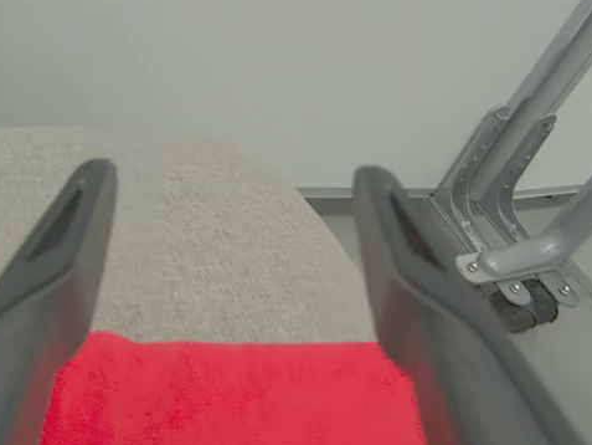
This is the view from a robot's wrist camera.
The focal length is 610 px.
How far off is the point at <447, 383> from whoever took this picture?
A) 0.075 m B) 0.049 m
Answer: A
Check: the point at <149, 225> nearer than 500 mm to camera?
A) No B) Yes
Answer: B
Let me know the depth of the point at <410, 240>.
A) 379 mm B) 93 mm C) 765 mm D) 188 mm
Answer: B
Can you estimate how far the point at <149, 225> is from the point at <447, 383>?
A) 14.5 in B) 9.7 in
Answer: B
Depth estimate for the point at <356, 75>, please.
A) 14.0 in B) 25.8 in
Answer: B
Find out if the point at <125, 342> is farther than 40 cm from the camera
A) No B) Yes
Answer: A
